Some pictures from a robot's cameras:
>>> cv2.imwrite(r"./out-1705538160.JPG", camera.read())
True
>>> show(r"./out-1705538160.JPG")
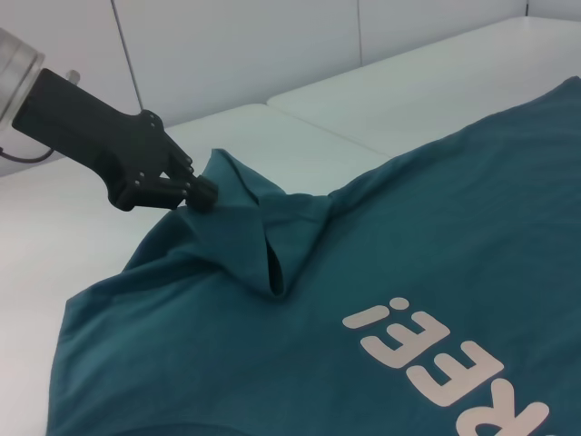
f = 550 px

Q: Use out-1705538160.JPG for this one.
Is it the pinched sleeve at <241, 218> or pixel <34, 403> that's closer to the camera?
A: pixel <34, 403>
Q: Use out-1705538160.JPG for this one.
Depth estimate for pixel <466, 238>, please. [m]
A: 0.453 metres
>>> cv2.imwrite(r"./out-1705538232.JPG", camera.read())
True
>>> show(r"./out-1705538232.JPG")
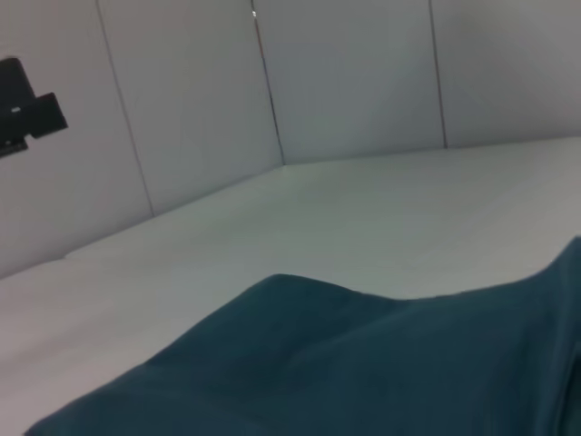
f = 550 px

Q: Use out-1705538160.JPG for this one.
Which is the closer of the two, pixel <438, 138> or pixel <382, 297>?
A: pixel <382, 297>
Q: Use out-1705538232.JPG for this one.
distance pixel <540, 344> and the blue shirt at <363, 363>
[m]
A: 0.103 metres
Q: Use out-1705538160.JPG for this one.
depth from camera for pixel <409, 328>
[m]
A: 0.372 metres
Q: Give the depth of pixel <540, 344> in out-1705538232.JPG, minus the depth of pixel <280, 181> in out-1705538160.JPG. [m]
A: -0.281 metres
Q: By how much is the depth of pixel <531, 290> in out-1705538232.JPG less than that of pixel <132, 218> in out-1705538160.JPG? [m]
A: 0.185 metres
